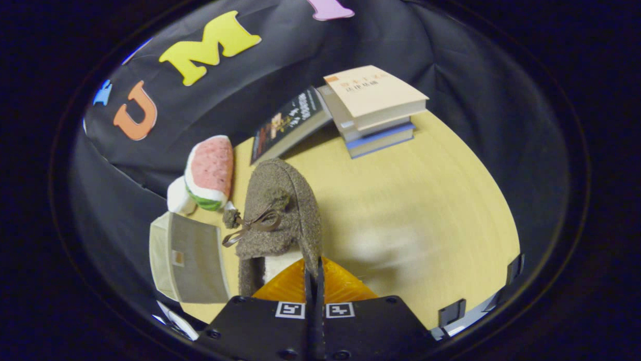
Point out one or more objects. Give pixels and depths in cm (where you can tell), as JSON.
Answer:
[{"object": "brown fuzzy shoe", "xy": [283, 208]}, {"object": "dark book", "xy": [288, 122], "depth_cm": 39.2}, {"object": "grey fabric storage box", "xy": [189, 262]}, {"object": "watermelon-slice plush", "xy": [210, 171], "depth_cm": 39.9}]

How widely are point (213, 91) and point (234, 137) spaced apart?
0.915 ft

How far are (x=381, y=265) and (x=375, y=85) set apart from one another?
1.377 ft

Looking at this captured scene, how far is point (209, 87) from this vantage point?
17.26 inches

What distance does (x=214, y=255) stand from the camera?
32.2 centimetres

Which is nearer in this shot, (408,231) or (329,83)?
(408,231)

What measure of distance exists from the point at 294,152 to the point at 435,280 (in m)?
0.478

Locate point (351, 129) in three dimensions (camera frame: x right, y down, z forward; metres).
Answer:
(0.062, -0.120, 0.324)

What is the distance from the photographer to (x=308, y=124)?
35.4 cm

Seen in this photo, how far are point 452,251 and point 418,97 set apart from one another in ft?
1.097

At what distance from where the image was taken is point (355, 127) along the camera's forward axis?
321mm

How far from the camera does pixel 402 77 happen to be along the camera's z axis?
552 mm

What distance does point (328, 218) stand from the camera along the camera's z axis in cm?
31.2

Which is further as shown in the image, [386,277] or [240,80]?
[240,80]

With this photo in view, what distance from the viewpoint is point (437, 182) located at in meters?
0.272

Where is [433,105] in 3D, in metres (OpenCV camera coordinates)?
(0.565, -0.437, 0.608)

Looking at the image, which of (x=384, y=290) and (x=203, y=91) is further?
(x=203, y=91)

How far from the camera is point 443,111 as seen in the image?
574mm
